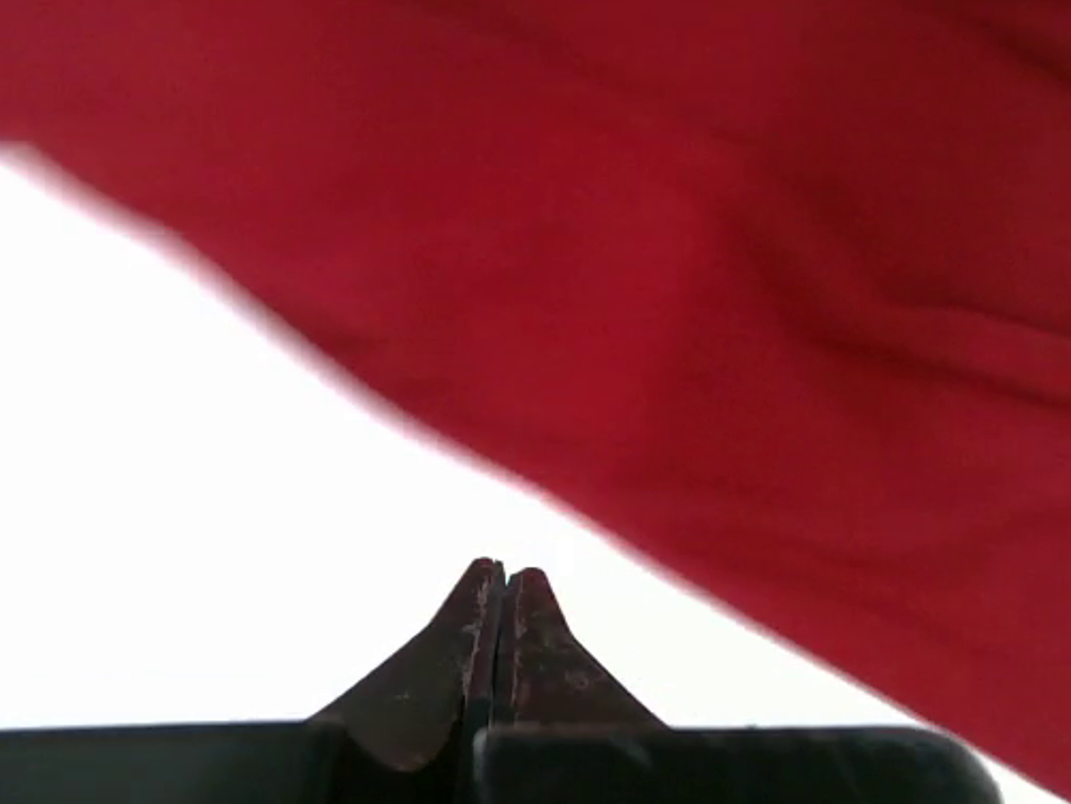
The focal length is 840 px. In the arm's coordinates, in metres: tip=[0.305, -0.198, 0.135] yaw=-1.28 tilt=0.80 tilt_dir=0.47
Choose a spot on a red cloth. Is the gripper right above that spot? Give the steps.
Red cloth: at (818, 269)
Spot straight below the gripper: (595, 499)
Gap right in the image ≈ 0.065 m
Gap up in the image ≈ 0.068 m
Image right, in the arm's axes = (cos(yaw), sin(yaw)) = (cos(-1.28), sin(-1.28)) = (0.287, -0.958)
Image up, in the arm's axes = (-sin(yaw), cos(yaw)) = (0.958, 0.287)
Move = gap right × image right + gap up × image up = 0.065 × (0.287, -0.958) + 0.068 × (0.958, 0.287) = (0.084, -0.043) m
Target = tip + move = (0.305, -0.198) + (0.084, -0.043) = (0.389, -0.241) m
Distance to move = √(0.084² + (-0.043)²) = 0.094 m
Lined up (within 0.02 m)? 0.094 ≥ 0.02, so no
